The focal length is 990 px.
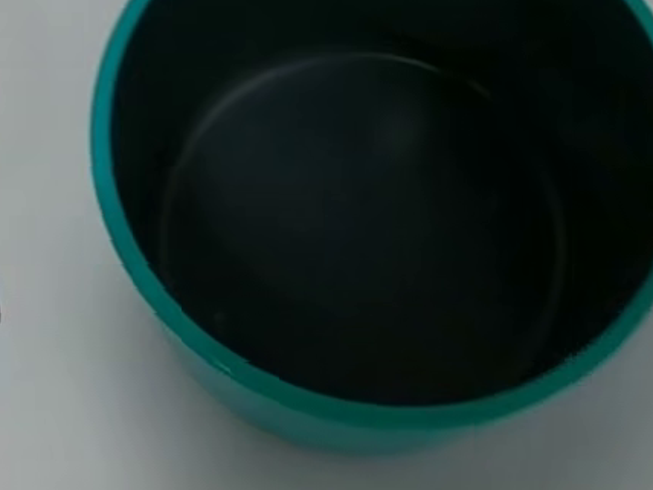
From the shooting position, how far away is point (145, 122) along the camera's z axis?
8.58 inches

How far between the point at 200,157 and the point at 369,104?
0.047 metres

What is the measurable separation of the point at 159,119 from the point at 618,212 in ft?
0.346

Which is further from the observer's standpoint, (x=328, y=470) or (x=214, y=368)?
(x=328, y=470)

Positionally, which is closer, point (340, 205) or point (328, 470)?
point (328, 470)

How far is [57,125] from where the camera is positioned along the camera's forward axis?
258 millimetres

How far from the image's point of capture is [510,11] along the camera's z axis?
0.235 metres

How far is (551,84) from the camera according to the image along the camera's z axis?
24.2 centimetres

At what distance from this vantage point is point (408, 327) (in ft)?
0.806

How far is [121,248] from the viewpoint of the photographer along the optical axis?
0.574 feet

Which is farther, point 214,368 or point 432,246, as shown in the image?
point 432,246

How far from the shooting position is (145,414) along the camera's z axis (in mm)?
234

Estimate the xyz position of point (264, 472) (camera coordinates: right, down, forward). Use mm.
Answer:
(-15, 54, 232)

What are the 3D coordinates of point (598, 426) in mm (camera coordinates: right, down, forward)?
(67, 45, 243)

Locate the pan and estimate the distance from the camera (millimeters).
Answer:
(371, 203), 256 millimeters

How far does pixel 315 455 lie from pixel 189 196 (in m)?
0.072

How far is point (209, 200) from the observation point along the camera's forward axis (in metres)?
0.252

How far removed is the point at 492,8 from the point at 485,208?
1.96 inches
